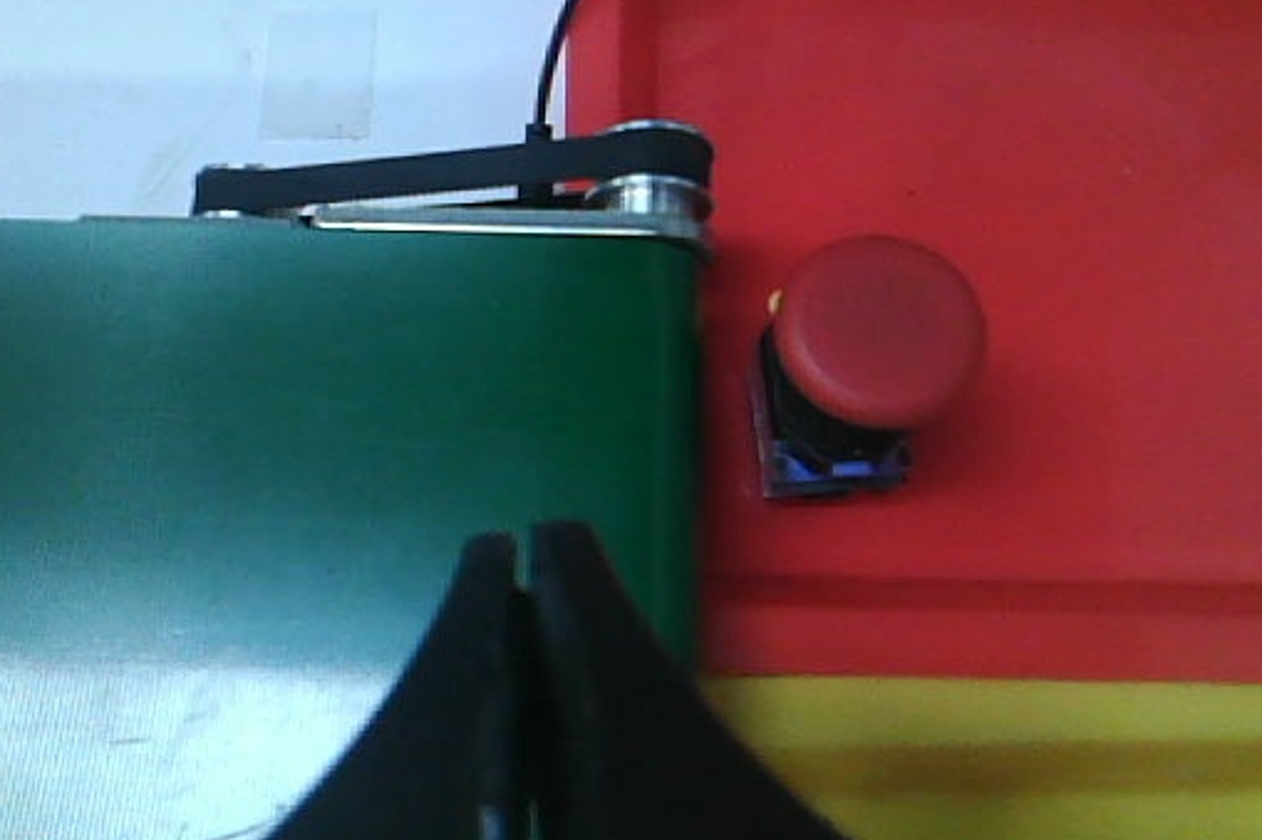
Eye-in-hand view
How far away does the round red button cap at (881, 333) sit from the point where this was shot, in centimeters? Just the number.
22.8
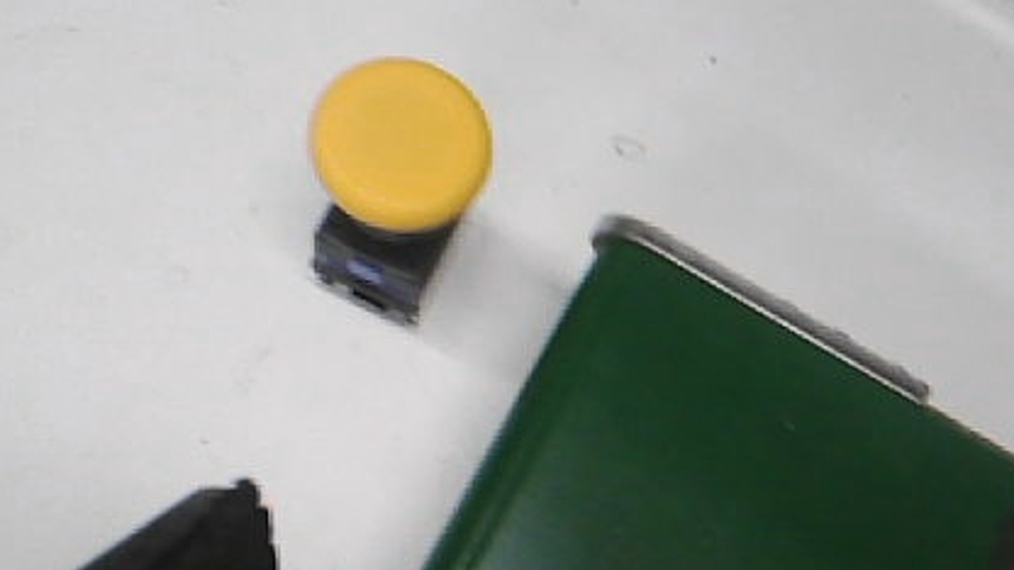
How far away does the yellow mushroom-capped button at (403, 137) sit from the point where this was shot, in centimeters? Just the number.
25.0
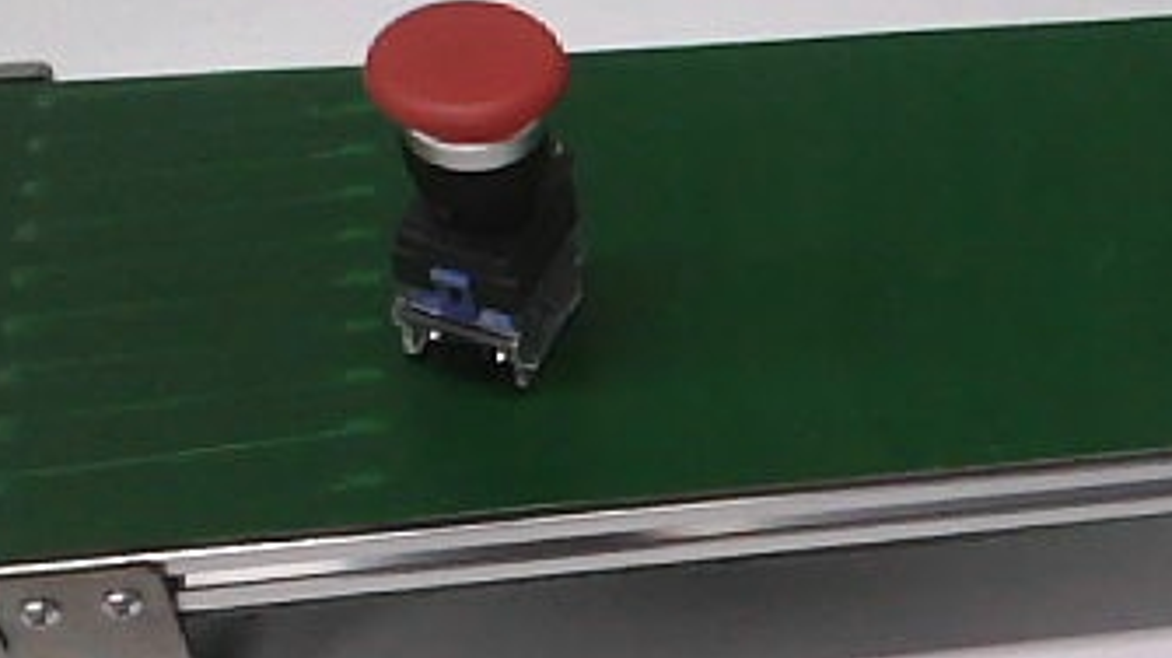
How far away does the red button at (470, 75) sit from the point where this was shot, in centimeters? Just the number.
32.2
